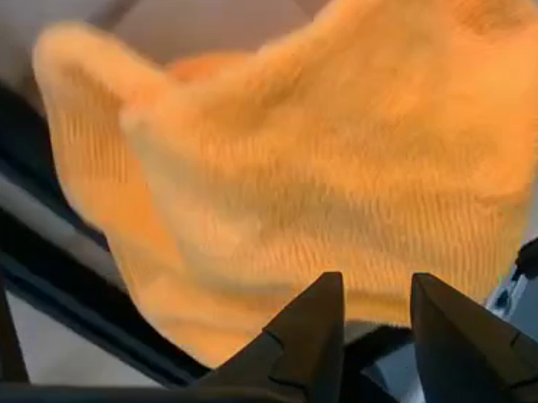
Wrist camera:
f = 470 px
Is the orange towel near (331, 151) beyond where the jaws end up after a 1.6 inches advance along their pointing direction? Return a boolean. false
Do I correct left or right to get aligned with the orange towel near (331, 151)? left
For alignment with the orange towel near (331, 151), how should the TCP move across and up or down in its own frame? left: 0.5 inches and up: 1.1 inches
